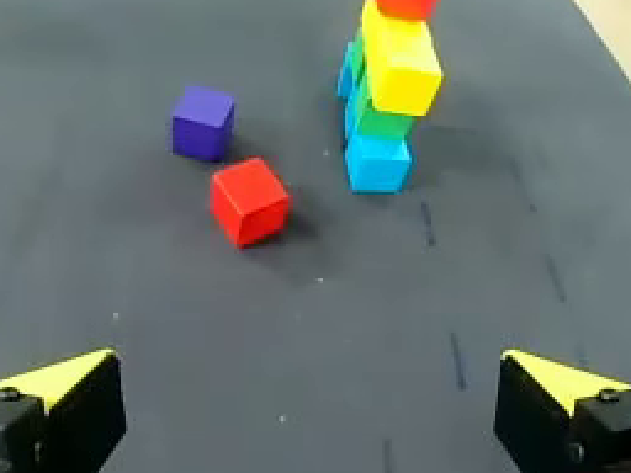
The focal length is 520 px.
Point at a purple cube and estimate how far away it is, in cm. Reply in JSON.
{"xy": [200, 121], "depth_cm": 28.8}
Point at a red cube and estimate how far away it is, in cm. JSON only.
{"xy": [250, 200], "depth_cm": 26.1}
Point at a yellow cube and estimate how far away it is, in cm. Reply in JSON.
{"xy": [398, 48], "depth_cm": 27.3}
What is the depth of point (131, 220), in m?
0.27
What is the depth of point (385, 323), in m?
0.26
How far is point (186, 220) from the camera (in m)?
0.28
